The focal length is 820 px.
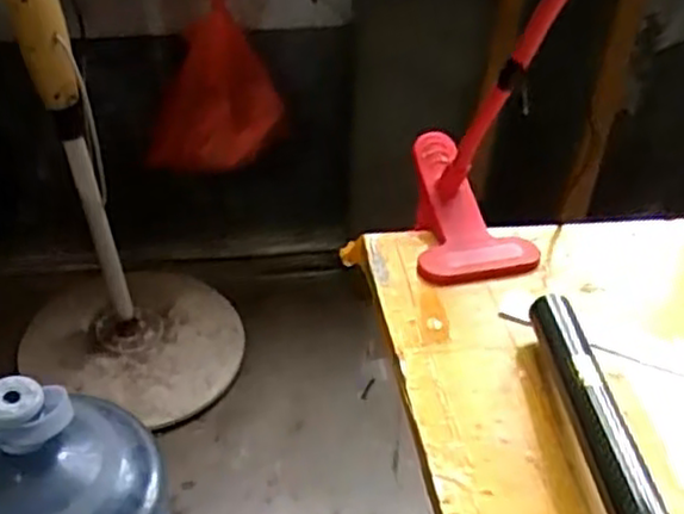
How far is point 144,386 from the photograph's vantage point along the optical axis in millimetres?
1280

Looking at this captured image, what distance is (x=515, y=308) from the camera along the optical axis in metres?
0.476

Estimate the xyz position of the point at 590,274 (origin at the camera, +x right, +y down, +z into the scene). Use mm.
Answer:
(144, 11, 503)

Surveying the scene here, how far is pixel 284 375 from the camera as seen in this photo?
1404 mm

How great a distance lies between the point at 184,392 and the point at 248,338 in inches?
7.67

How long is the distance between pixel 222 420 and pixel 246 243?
411 millimetres

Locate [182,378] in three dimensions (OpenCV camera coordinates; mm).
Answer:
(-257, 196, 1301)

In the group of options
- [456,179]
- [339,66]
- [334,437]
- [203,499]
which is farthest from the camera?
[339,66]

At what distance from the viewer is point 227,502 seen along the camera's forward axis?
46.41 inches

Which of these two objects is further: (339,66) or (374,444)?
(339,66)

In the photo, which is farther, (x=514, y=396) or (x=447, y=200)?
(x=447, y=200)

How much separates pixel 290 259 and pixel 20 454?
892 mm

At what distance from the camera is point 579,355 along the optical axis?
1.338 feet

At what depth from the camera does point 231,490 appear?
3.899 feet

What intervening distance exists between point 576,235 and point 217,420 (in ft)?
2.903

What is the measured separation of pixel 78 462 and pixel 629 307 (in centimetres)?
56.0

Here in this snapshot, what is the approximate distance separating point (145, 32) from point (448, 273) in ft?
3.402

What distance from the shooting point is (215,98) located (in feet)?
4.309

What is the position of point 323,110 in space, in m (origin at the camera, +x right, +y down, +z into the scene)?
(-0.039, -0.283, 1.624)

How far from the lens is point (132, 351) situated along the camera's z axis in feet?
4.306

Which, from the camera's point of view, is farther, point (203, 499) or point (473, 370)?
point (203, 499)

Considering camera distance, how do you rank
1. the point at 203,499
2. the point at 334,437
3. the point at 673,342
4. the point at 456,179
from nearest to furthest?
the point at 673,342 → the point at 456,179 → the point at 203,499 → the point at 334,437

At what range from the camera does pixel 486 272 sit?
19.48 inches
